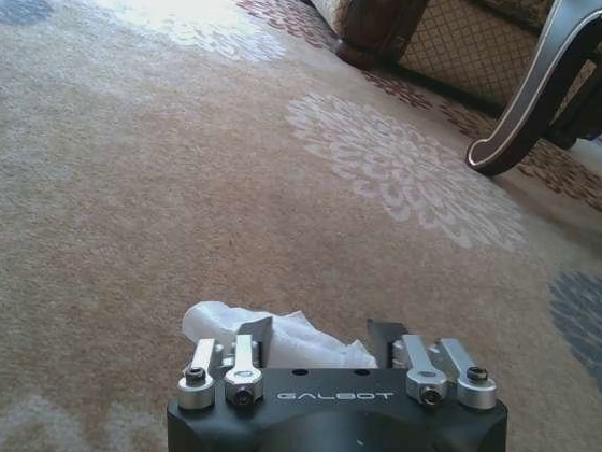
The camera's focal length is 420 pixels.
pixel (80, 28) observed depth (meters)	0.635
pixel (118, 216) depth (from camera) (meters)	0.347
proximity winner pixel (170, 355) vs pixel (344, 22)	pixel (170, 355)
